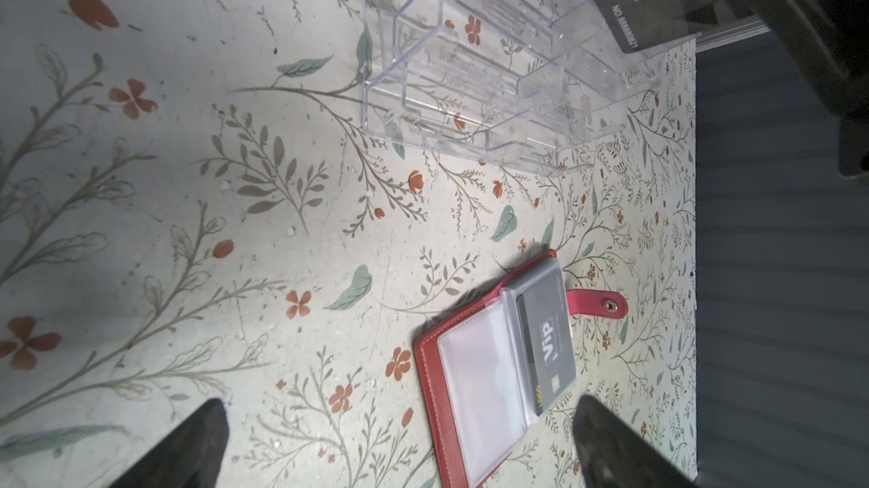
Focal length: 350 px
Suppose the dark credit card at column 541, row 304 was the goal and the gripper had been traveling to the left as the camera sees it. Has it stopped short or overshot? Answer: overshot
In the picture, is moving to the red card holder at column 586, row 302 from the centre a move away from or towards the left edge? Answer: away from
